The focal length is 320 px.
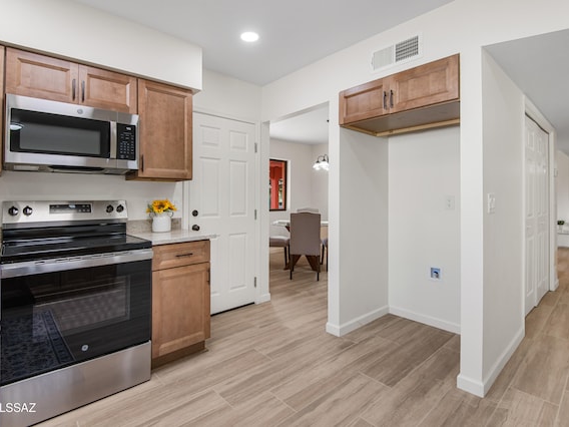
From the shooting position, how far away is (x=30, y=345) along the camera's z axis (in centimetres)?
169

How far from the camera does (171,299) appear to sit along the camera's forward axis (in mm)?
2304

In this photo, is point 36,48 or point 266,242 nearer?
point 36,48

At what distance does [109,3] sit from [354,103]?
1937 millimetres

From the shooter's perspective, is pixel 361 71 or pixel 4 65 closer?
pixel 4 65

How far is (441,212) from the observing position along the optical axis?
307cm

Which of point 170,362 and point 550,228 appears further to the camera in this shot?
point 550,228

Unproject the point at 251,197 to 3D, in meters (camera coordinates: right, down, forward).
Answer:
(-0.38, -0.18, 3.66)

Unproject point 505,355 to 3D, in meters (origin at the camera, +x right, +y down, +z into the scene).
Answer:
(1.63, 1.05, 2.46)

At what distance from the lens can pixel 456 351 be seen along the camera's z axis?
103 inches

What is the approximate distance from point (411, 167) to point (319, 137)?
12.7 ft

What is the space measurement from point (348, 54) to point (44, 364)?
123 inches

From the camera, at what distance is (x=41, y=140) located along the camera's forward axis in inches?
77.7

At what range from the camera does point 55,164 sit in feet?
6.60

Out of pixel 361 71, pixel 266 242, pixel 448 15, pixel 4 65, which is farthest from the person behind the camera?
pixel 266 242

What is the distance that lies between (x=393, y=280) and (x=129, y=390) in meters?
2.59

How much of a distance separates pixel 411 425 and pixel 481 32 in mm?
2354

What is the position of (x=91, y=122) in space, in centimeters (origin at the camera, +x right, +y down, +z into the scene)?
(-133, -62, 216)

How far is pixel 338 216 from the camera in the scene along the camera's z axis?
288 cm

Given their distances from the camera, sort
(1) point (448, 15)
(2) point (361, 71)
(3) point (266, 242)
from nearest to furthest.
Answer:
(1) point (448, 15)
(2) point (361, 71)
(3) point (266, 242)

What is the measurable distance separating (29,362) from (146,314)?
65 cm

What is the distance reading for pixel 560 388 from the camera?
7.11 feet

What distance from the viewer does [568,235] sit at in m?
8.22
